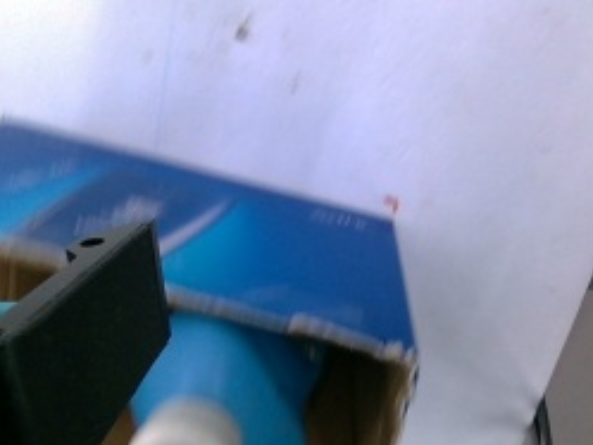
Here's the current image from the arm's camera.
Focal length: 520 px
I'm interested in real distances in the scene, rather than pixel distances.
How far is the spot at (194, 179) located from the spot at (408, 79)? approximately 14.0 cm
Could you estimate how much farther the spot at (194, 179) is from the camera than the spot at (225, 239)? approximately 7.9 cm
How far from the camera would you say the spot at (508, 174) is? approximately 31.5 cm
